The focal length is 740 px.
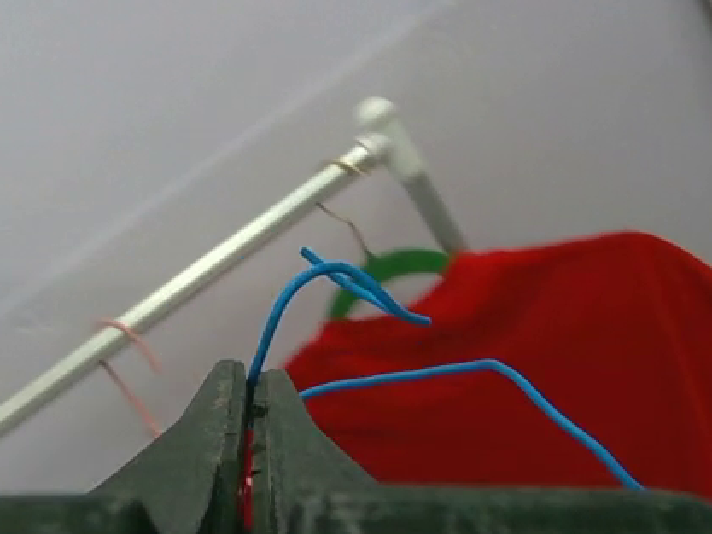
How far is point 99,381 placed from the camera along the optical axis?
641 millimetres

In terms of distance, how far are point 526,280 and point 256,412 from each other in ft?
1.609

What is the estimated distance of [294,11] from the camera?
73.6 cm

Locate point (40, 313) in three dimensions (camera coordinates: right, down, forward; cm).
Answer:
(-29.0, 4.2, 64.4)

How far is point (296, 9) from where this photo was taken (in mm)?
736

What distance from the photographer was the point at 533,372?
60.6cm

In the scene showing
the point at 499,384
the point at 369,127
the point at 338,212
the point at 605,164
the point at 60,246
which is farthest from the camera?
the point at 605,164

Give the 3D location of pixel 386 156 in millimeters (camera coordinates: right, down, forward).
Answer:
(21, -82, 557)

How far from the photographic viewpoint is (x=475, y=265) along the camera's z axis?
57.7cm

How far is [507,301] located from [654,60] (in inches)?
19.31

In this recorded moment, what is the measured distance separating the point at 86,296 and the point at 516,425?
395mm

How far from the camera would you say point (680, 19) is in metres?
0.937

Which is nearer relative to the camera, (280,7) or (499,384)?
(499,384)

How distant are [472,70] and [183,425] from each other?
0.769m

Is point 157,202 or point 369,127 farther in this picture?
point 157,202

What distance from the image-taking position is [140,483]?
0.270 feet

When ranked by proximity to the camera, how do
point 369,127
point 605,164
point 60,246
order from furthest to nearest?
point 605,164, point 60,246, point 369,127

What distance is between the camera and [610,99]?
0.900 metres

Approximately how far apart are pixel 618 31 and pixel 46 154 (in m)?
0.655

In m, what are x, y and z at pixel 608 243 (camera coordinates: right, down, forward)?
(0.184, -0.017, 0.576)

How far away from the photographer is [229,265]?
526mm

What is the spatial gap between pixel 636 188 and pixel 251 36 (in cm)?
49.1
